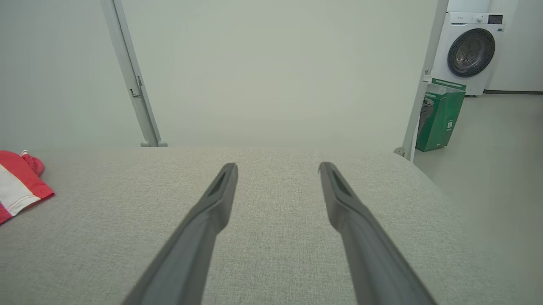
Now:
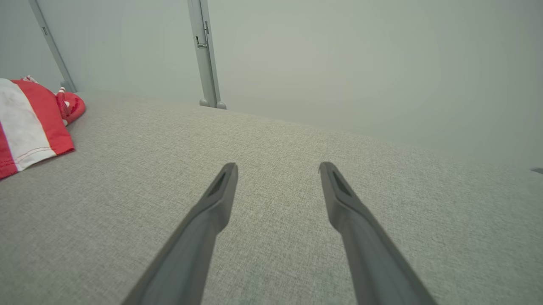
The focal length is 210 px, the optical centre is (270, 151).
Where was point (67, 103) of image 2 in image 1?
[31, 162]
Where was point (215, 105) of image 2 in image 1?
[157, 144]
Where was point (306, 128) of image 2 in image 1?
[230, 149]
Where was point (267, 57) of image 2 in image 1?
[196, 100]
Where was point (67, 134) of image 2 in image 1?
[43, 183]
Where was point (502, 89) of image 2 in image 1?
[357, 102]
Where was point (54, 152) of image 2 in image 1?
[38, 197]
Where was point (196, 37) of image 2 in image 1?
[130, 89]
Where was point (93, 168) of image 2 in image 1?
[79, 201]
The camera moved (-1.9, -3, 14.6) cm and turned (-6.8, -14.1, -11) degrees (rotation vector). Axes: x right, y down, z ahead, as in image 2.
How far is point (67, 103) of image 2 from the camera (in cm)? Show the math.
Same point in image 1: (31, 162)
Lens distortion: too large to triangulate
Depth ≈ 30.8 cm
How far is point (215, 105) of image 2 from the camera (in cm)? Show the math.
Same point in image 1: (157, 144)
Lens distortion: small
Corrected for the turn = (157, 144) rotated by (6.8, 14.1, 11) degrees = (221, 105)
Parallax in x = 221 − 215 = 6 px, too small to triangulate
Depth ≈ 74.7 cm
